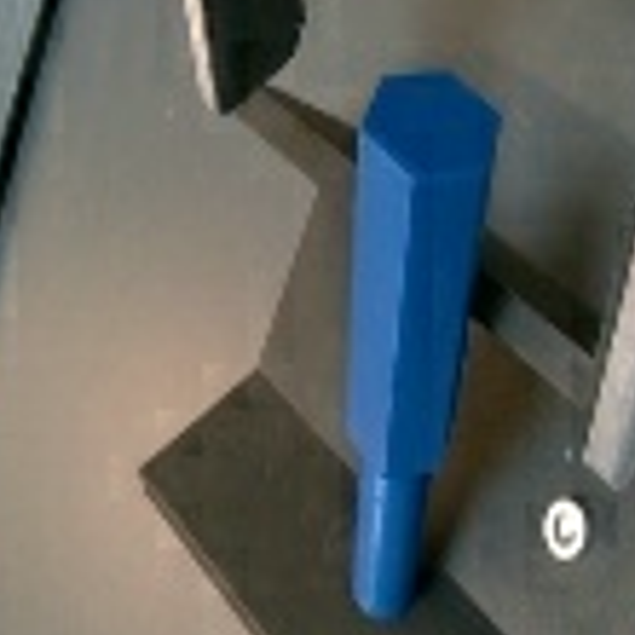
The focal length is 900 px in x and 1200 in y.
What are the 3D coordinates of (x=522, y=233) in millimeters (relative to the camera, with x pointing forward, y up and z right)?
(215, 15, 49)

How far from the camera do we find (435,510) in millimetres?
216

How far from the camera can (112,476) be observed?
1.009 feet

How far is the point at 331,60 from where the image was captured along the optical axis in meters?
0.257

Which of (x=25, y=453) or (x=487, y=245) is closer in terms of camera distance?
(x=487, y=245)

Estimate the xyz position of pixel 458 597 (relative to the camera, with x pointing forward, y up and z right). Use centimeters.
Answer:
(20.8, -5.0, 3.4)

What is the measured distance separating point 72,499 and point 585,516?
19.6 centimetres

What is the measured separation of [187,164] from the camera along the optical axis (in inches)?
11.53

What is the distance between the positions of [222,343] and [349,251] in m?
0.057

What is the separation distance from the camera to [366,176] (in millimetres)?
142

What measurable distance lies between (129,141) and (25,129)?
0.206 feet

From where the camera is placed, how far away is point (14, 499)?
0.343 metres

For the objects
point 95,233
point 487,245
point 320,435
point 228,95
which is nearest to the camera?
point 228,95

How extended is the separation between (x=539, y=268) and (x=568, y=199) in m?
0.014

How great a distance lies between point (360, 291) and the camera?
0.155m

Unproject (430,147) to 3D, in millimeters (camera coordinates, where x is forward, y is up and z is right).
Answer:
(137, 19, 17)

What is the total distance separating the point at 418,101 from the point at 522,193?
80 mm

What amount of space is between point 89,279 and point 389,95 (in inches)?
7.89

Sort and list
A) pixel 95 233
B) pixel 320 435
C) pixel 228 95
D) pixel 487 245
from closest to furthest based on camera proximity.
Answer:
pixel 228 95
pixel 487 245
pixel 320 435
pixel 95 233

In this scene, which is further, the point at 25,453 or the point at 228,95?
the point at 25,453

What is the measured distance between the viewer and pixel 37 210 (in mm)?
344

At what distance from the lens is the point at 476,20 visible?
0.746 ft
